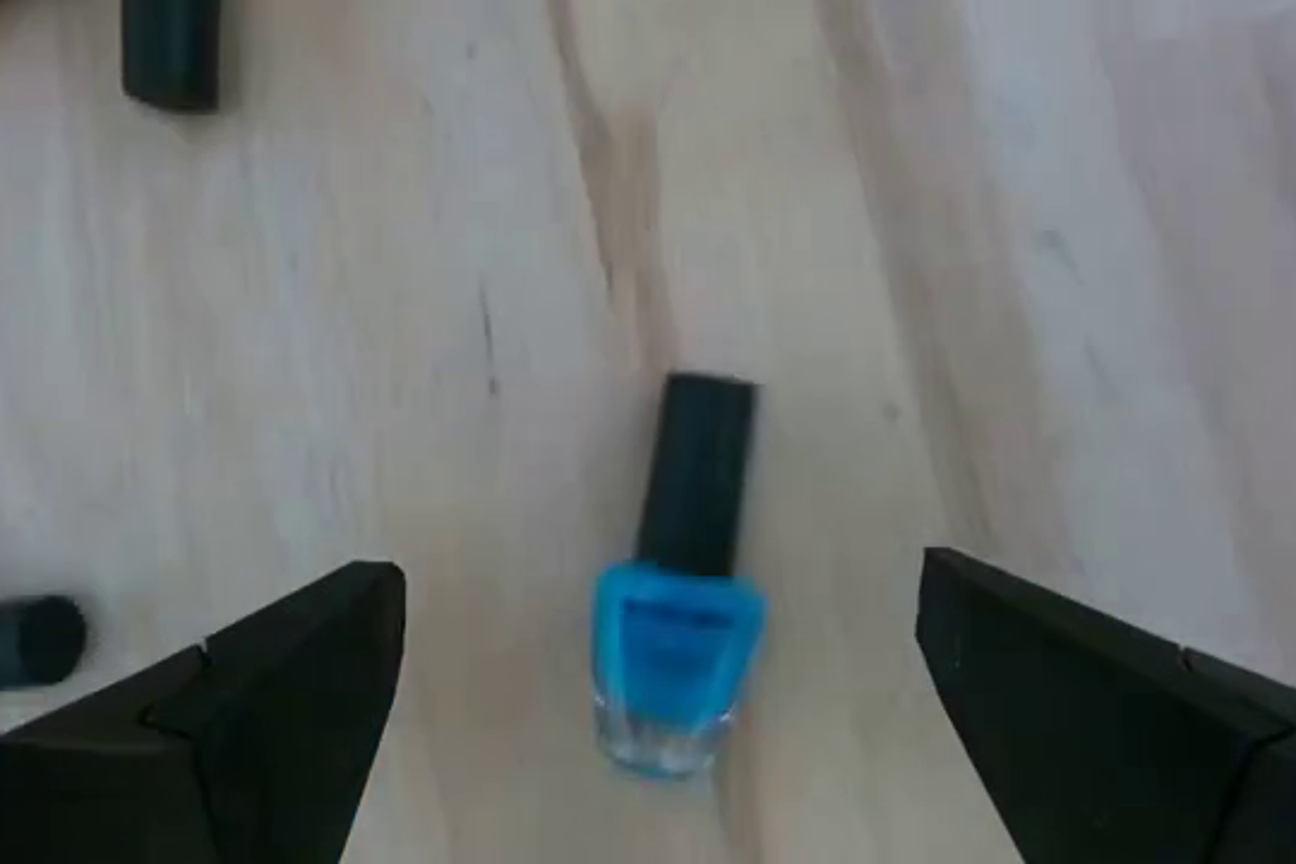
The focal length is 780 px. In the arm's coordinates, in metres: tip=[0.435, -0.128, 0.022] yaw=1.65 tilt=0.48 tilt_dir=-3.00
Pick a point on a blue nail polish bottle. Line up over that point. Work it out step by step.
Blue nail polish bottle: at (680, 610)
Spot straight below the gripper: (654, 572)
Offset right in the picture ≈ 0.004 m
Offset up in the picture ≈ -0.006 m
Picture right, in the arm's axes = (cos(yaw), sin(yaw)) = (cos(1.65), sin(1.65)) = (-0.079, 0.997)
Picture up, in the arm's axes = (-sin(yaw), cos(yaw)) = (-0.997, -0.079)
Move = offset right * picture right + offset up * picture up = 0.004 * (-0.079, 0.997) + (-0.006) * (-0.997, -0.079) = (0.006, 0.004) m
Target = tip + move = (0.435, -0.128) + (0.006, 0.004) = (0.441, -0.124) m
Length of the move = sqrt(0.006^2 + 0.004^2) = 0.007 m
Lined up before moving (within 0.02 m)? 0.007 < 0.02, so yes
